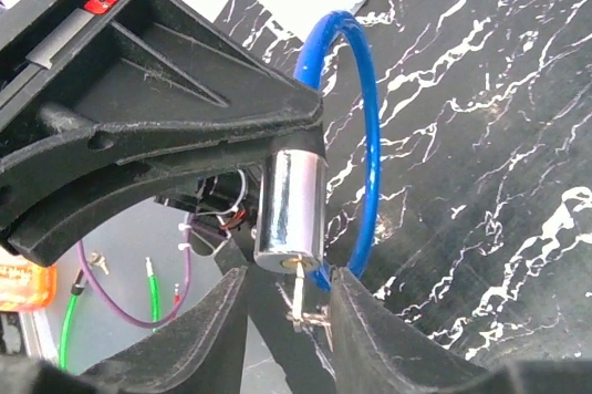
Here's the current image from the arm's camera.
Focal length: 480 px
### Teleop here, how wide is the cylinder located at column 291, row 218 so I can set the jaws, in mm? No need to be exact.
23 mm

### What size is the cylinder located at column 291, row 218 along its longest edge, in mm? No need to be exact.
44 mm

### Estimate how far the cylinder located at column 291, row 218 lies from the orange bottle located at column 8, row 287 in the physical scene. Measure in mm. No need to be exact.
803 mm

